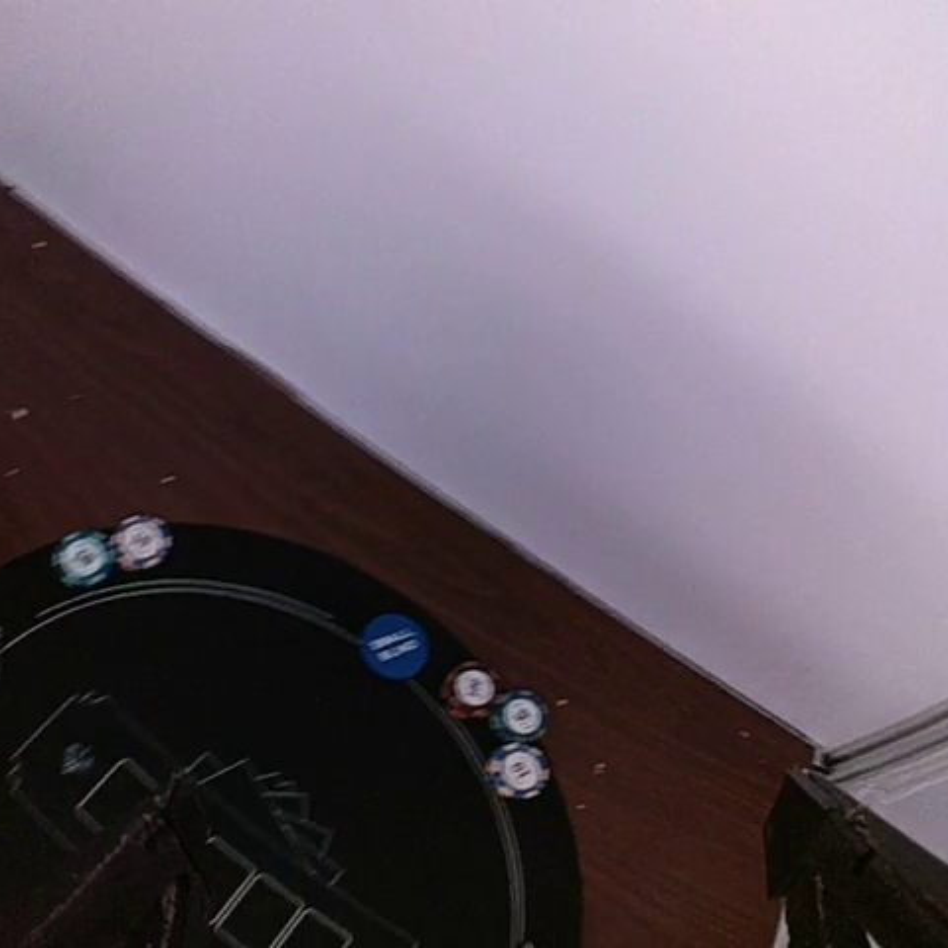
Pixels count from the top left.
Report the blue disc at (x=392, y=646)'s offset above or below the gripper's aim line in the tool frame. You'd move 20.9 cm down.
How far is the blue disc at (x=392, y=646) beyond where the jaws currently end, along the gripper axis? Around 30.3 cm forward.
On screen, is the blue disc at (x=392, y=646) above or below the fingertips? The blue disc at (x=392, y=646) appears above the fingertips in the image.
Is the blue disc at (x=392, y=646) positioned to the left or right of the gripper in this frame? Left!
